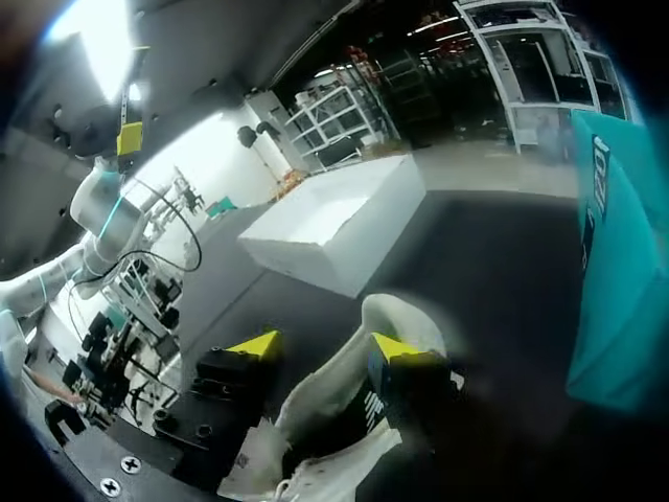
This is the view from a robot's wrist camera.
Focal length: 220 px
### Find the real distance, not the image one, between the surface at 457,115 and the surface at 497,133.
1.00 m

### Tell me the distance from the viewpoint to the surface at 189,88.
2.83 m

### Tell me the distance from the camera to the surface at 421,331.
0.11 m

